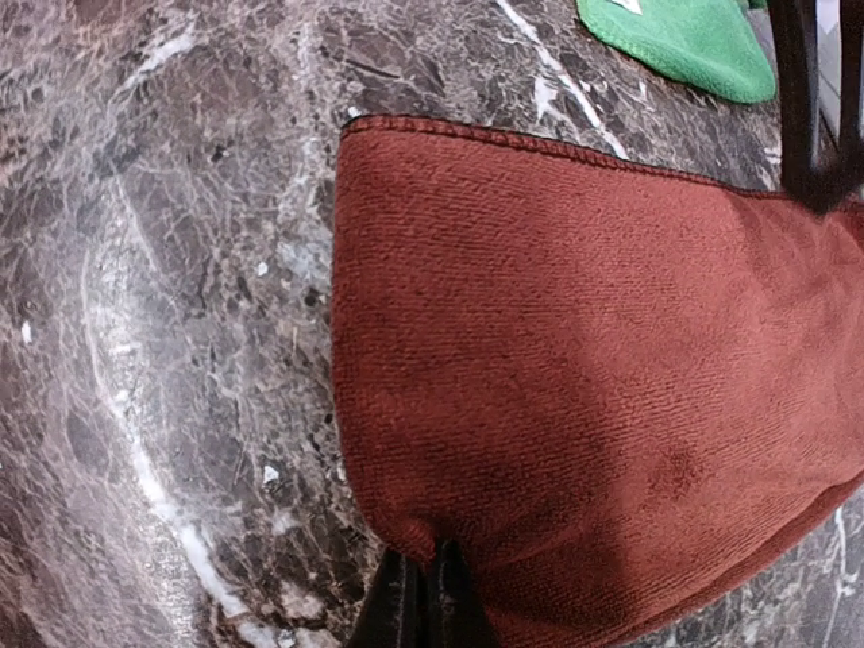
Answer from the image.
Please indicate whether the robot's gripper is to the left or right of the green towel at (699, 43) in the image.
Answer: left
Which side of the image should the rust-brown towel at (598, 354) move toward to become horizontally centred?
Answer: left
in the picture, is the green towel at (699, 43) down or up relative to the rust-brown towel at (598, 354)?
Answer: up
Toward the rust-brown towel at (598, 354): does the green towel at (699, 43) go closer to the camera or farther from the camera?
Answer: closer
